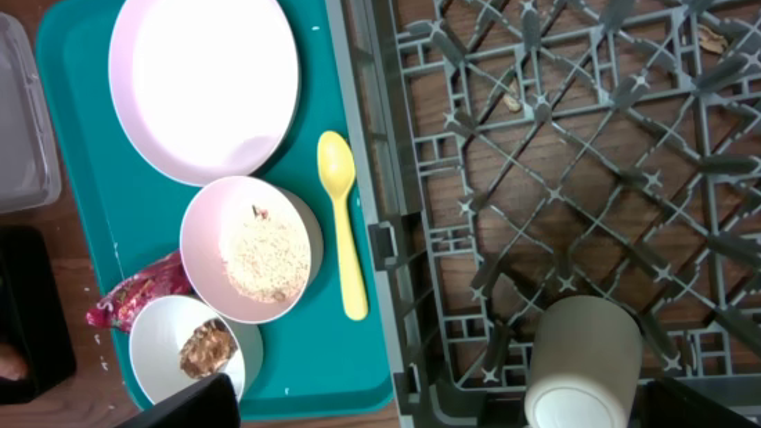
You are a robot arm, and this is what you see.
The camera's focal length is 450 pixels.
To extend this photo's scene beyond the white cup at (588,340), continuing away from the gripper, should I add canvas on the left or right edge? right
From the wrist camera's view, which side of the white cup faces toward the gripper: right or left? left
